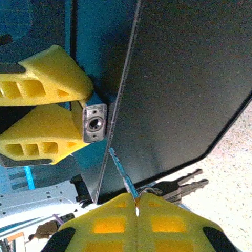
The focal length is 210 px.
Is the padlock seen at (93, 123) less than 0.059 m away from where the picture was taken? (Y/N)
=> N
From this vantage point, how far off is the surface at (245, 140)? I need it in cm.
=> 23.5 cm
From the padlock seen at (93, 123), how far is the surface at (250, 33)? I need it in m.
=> 0.119 m
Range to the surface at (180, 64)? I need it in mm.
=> 118 mm
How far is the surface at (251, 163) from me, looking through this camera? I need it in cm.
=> 23.2 cm
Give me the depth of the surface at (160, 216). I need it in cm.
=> 7.0 cm
